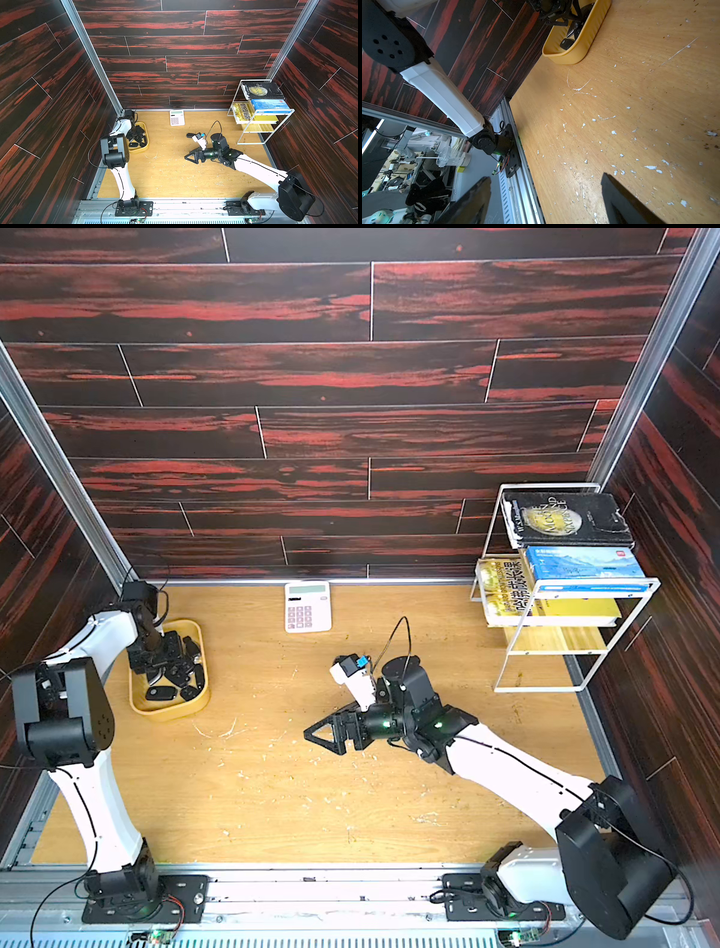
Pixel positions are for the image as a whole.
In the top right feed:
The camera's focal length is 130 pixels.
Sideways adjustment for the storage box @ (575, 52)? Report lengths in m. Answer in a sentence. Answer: The left/right displacement of the storage box @ (575, 52) relative to the tool tip is 0.085 m right.
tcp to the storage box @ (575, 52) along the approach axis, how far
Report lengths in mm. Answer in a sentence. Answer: The approach-axis offset between the TCP and the storage box @ (575, 52) is 315 mm.
